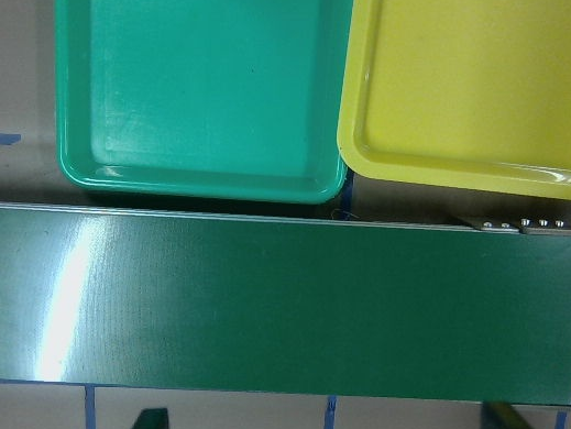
What distance separates the spot at (x=317, y=160) from the camera?
Answer: 46.8 centimetres
What is the depth value of the spot at (x=165, y=194)?
Answer: 44.9 centimetres
Is it more than 87 centimetres from the camera to the spot at (x=42, y=65)?
Answer: Nope
How much distance separates the camera from the spot at (x=64, y=262)?
Answer: 41.2 centimetres
I'd like the distance from the camera to the spot at (x=256, y=167).
Answer: 46.9 centimetres
What's the depth of the spot at (x=482, y=234) in this frame?
Answer: 41.1 centimetres
Estimate depth: the spot at (x=470, y=18).
Answer: 44.9 centimetres
The spot at (x=42, y=65) to the spot at (x=482, y=234), how far?
Answer: 40.3 centimetres
